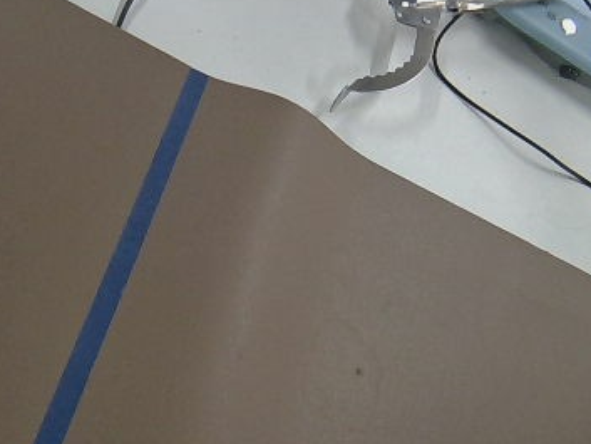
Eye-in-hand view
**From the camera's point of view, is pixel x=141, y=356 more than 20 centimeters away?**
Yes.

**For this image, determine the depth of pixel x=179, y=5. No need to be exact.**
Around 54 centimeters.

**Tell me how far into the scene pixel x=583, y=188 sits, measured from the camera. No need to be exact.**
The depth is 65 centimeters.

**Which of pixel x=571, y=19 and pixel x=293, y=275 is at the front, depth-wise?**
Pixel x=293, y=275 is closer to the camera.

